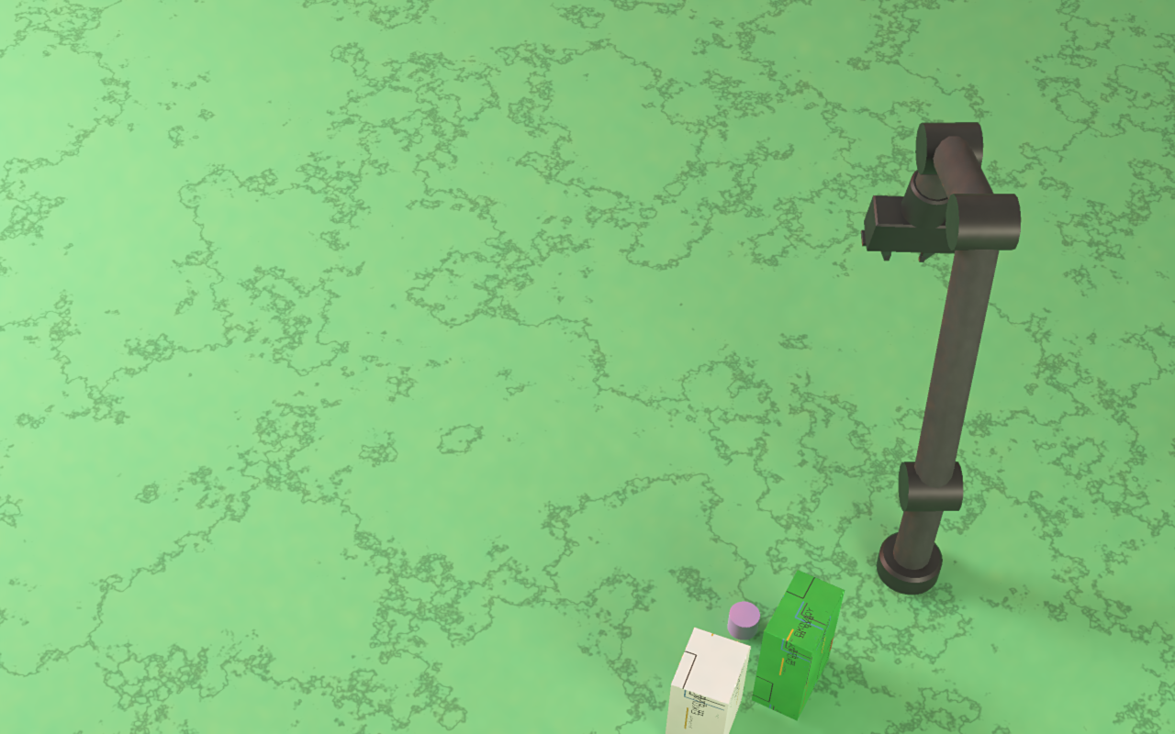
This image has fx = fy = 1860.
**please estimate depth for the box at (707, 685)
Reply in plain English.**
From the viewpoint of this photo, the box at (707, 685) is 2.08 metres away.

**How far does the cylinder at (744, 620) lie from the point of view of this shot? Reply in plain English.**
As far as I can tell, the cylinder at (744, 620) is 2.24 metres from the camera.

**Estimate depth: the spot at pixel (1062, 638). Reply in plain English.**
The spot at pixel (1062, 638) has a depth from the camera of 2.27 metres.

